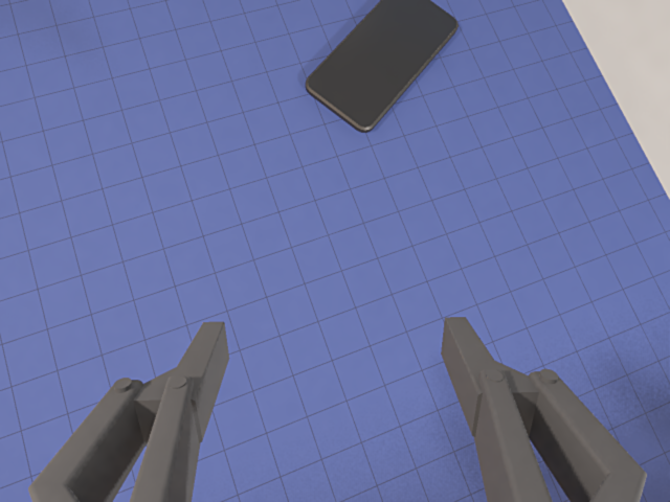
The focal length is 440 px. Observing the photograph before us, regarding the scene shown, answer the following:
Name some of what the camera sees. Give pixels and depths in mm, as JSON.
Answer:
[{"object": "phone", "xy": [380, 60], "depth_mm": 375}]

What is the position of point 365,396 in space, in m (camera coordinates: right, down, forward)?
(0.022, 0.106, 0.320)

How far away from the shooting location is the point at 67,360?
0.307 metres

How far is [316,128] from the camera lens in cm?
36.4

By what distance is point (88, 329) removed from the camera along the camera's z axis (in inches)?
12.30

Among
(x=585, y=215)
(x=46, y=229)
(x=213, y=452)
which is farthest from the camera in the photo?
(x=585, y=215)

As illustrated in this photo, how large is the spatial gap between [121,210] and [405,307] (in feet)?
0.747

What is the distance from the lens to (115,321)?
31.5 cm

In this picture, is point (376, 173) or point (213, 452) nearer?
point (213, 452)

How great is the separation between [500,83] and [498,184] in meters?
0.097

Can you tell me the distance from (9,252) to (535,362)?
398mm

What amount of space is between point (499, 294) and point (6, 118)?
407 millimetres

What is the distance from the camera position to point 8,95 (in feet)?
1.136

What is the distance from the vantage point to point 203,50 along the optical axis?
371 mm

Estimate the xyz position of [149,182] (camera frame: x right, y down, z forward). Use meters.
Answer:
(-0.143, -0.053, 0.341)

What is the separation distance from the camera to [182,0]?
380mm

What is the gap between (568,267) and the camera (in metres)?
0.357

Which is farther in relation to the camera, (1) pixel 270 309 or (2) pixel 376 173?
(2) pixel 376 173
